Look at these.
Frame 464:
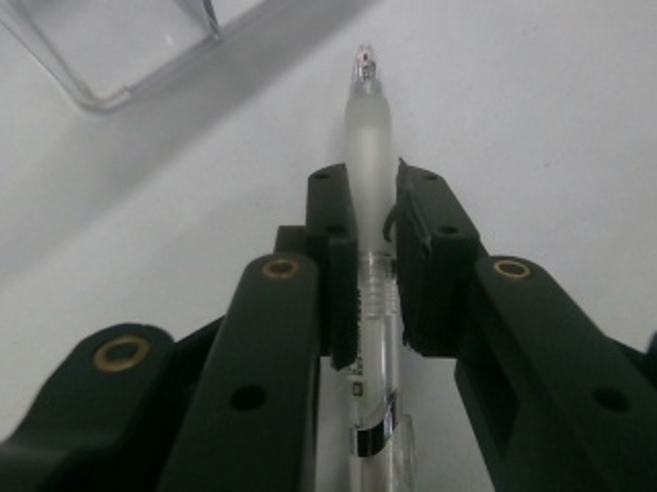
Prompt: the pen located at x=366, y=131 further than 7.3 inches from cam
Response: No.

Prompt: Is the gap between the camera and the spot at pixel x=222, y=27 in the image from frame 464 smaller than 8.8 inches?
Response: Yes.

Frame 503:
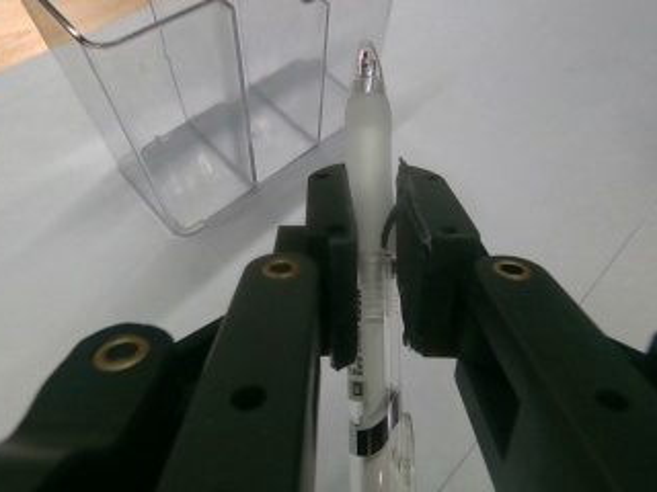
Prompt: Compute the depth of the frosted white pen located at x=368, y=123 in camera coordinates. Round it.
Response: Approx. 4 inches.

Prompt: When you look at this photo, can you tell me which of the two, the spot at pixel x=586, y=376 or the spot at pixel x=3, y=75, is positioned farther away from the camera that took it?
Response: The spot at pixel x=3, y=75.

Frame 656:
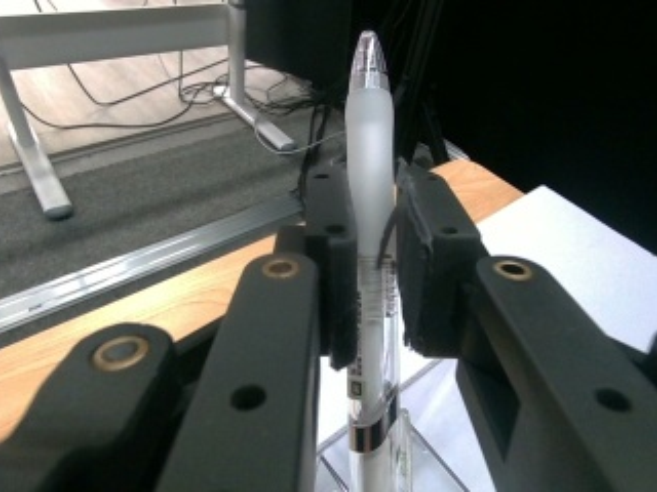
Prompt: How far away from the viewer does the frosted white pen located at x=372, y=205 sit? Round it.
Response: Approx. 4 inches.

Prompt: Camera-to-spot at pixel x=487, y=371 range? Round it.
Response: Approx. 3 inches.

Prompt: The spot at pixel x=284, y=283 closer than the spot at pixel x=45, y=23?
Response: Yes.

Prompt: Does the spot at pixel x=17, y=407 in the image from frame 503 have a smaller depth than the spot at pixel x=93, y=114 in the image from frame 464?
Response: No.

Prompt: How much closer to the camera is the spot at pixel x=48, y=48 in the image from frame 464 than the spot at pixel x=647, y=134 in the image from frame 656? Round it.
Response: 31 inches.

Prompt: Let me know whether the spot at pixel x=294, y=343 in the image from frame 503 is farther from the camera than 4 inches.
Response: No.

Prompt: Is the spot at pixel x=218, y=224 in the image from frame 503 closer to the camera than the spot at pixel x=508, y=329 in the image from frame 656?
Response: No.

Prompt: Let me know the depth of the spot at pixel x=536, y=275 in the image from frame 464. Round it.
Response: Approx. 3 inches.

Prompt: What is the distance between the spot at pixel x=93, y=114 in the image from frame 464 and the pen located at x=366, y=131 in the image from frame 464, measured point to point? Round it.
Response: Approx. 3 inches.

